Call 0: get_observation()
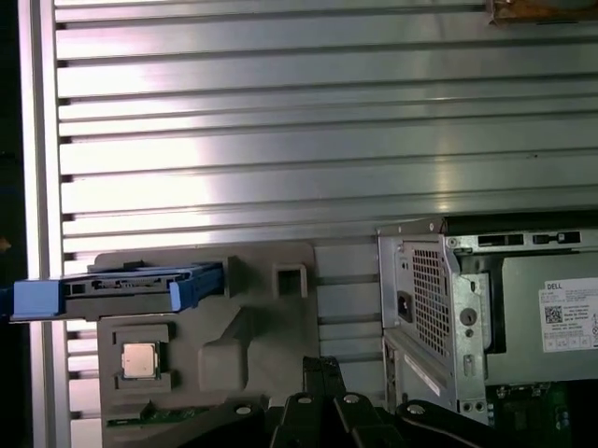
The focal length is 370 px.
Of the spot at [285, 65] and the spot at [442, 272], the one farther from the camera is the spot at [285, 65].
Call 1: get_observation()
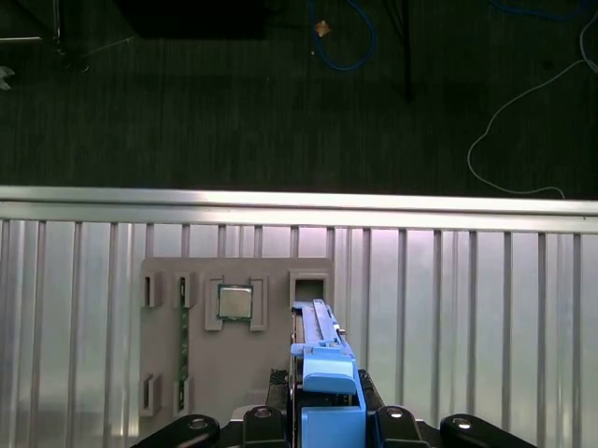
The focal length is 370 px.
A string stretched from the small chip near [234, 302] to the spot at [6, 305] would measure 0.25 m.
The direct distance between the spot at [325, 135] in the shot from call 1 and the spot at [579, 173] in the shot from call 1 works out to 0.88 m.
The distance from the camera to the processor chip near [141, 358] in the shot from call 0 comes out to 0.35 m.
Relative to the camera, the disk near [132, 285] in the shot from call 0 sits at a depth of 0.22 m.
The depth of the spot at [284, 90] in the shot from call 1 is 1.23 m.
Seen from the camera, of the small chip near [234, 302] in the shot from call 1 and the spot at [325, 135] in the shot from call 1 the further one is the spot at [325, 135] in the shot from call 1.
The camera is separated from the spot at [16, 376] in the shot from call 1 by 0.40 m.
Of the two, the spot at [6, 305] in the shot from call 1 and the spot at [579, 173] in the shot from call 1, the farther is the spot at [579, 173] in the shot from call 1.
